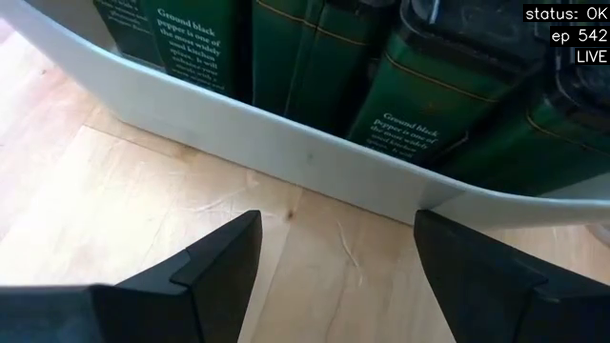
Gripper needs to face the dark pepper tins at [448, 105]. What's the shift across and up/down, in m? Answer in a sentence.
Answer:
For the TCP to aim directly at the dark pepper tins at [448, 105], the required in-plane correction is 0.025 metres to the right and 0.046 metres up.
